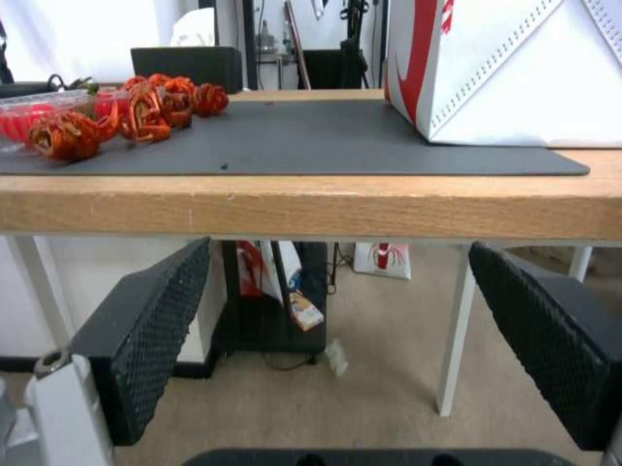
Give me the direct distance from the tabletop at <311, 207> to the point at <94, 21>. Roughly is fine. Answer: Between the tabletop at <311, 207> and the point at <94, 21>, the distance is 86 cm.
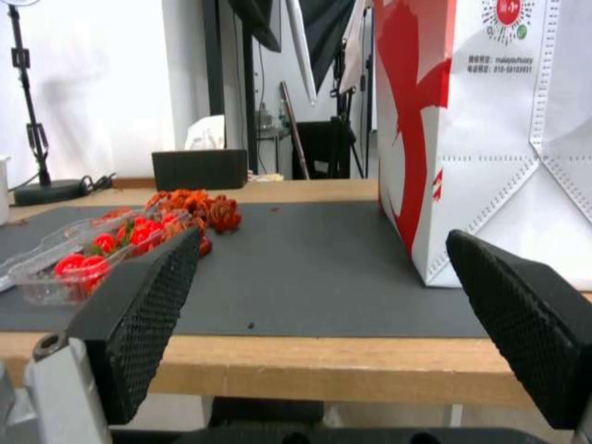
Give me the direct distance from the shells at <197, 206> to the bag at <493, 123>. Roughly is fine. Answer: Between the shells at <197, 206> and the bag at <493, 123>, the distance is 42 cm.
